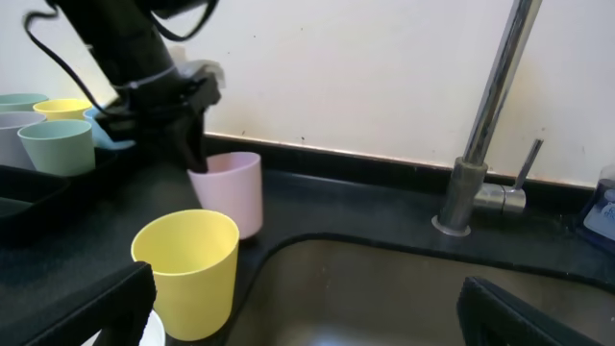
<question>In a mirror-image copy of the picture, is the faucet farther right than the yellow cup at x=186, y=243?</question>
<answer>no</answer>
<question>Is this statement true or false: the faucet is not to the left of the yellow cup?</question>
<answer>true</answer>
